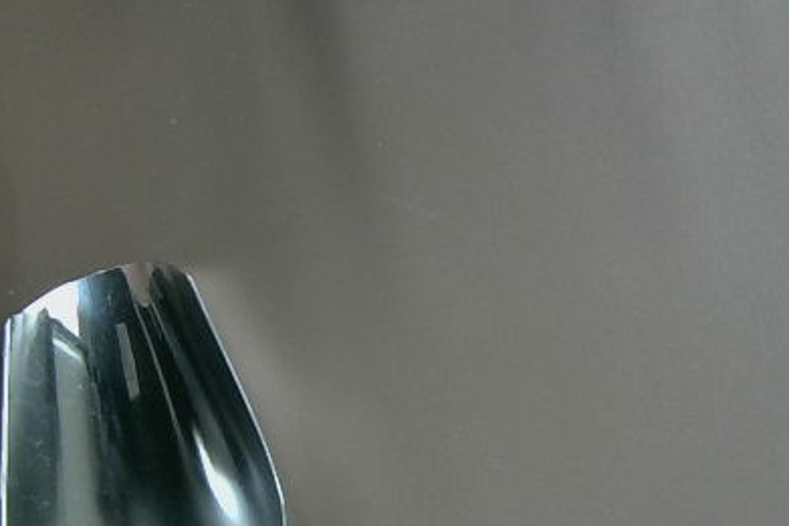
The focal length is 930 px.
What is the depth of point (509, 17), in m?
0.36
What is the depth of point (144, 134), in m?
0.36
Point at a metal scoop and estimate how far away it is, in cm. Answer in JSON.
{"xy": [142, 498], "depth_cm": 32.8}
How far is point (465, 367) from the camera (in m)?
0.35
